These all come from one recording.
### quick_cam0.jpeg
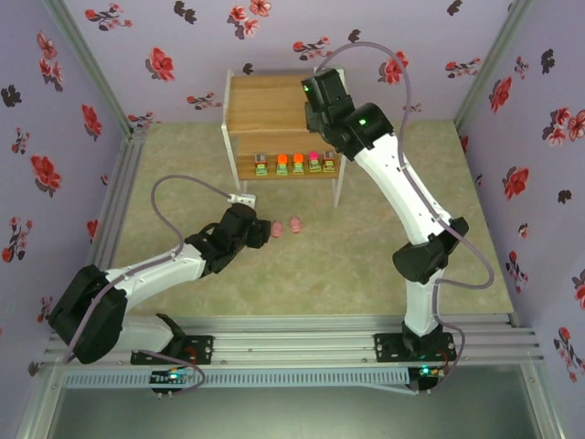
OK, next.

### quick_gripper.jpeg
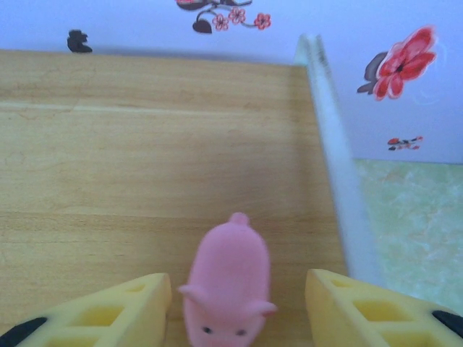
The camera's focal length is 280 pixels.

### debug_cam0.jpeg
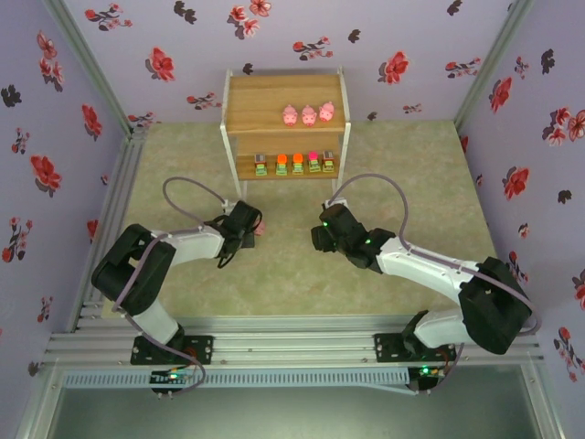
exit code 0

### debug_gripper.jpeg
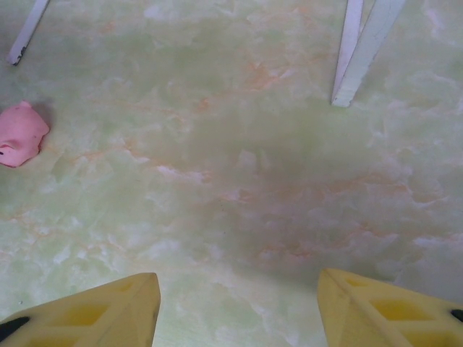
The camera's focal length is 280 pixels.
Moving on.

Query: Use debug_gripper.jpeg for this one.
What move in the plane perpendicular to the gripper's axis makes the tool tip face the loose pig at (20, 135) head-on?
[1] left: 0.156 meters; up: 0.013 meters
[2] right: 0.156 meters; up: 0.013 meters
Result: 1
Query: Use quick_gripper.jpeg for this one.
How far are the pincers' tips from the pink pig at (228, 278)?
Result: 0.004 meters
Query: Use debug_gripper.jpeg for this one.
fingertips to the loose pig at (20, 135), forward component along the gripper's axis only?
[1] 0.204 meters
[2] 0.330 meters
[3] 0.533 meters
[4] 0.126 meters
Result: 4
